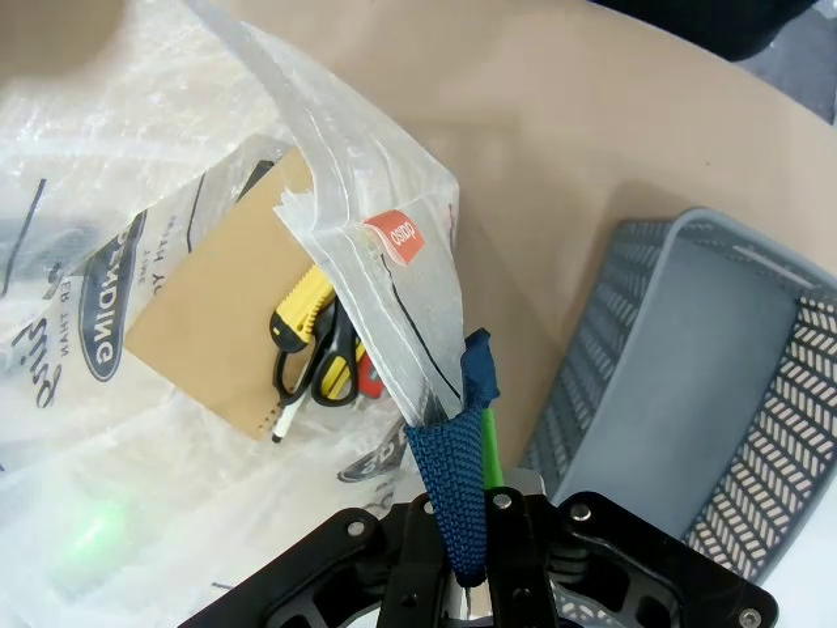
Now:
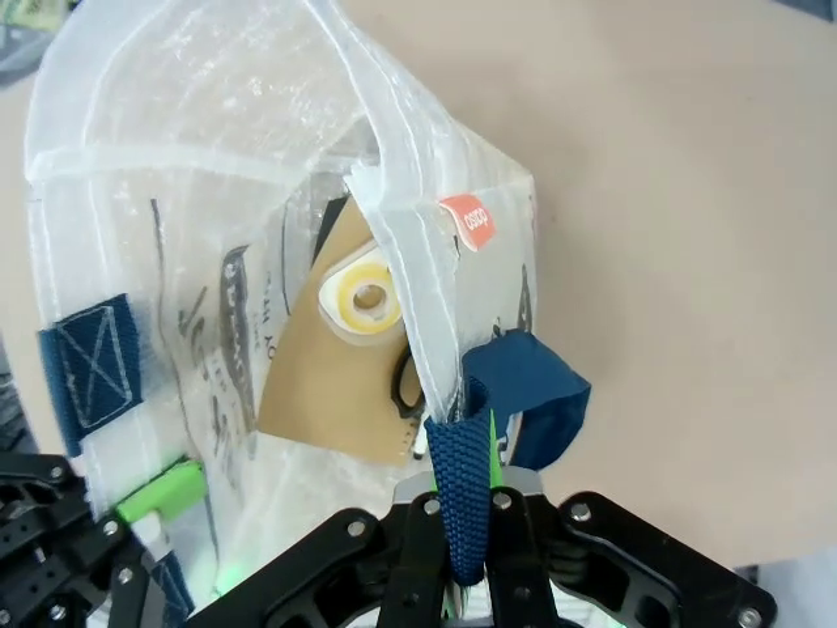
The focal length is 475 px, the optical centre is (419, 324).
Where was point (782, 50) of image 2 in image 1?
[760, 126]
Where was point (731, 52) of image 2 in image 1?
[706, 114]
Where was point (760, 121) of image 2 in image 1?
[719, 186]
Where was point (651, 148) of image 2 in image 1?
[600, 184]
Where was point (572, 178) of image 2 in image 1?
[512, 193]
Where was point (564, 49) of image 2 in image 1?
[539, 69]
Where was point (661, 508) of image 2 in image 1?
hidden
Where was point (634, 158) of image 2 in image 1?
[580, 189]
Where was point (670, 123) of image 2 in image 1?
[625, 165]
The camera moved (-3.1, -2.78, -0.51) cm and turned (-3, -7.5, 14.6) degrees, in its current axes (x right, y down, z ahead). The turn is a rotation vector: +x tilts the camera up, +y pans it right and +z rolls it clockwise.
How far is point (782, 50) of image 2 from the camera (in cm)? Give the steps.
In image 1: (760, 126)
Lens distortion: too large to triangulate
Depth ~ 26.5 cm
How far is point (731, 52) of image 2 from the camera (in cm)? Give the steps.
In image 1: (706, 114)
Lens distortion: too large to triangulate
Depth ~ 27.9 cm
